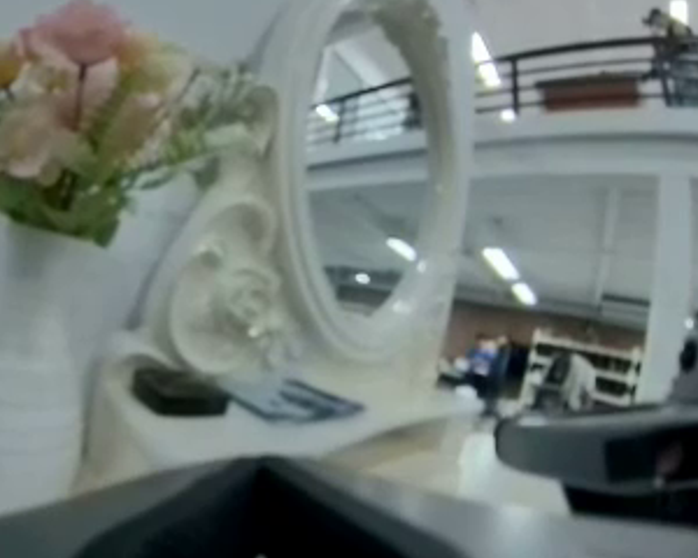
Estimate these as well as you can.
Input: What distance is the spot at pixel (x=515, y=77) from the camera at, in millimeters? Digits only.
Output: 2909
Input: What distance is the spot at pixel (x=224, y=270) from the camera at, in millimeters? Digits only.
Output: 328
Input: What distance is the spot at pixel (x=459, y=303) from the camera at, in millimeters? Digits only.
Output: 5805
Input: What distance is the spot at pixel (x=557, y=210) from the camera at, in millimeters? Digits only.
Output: 3126
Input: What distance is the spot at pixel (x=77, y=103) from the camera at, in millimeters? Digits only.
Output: 130
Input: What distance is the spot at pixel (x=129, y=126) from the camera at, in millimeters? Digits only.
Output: 150
